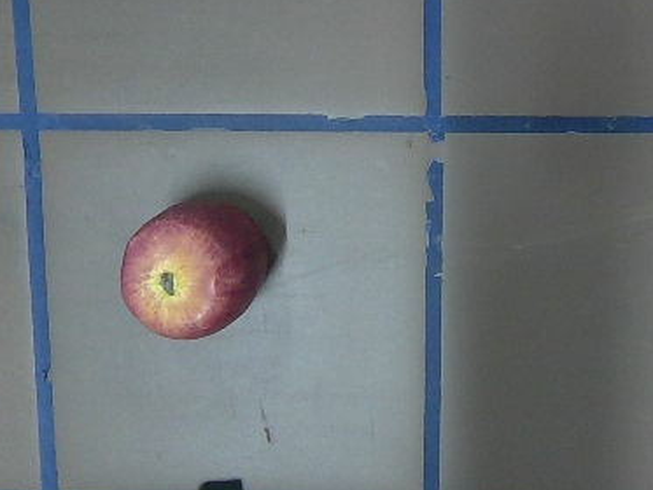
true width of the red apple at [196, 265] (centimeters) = 8
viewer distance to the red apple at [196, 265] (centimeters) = 42
